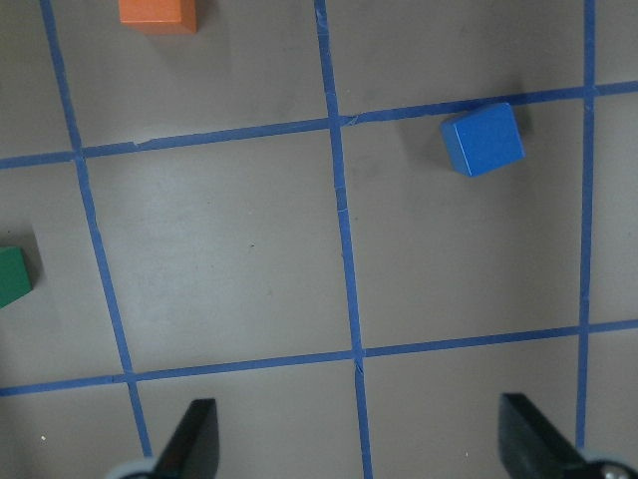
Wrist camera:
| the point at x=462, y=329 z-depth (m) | 0.486 |
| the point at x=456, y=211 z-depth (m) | 0.456 |
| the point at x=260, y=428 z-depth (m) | 0.514 |
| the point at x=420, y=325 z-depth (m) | 0.485 |
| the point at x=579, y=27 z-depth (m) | 0.415 |
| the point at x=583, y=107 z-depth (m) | 0.432 |
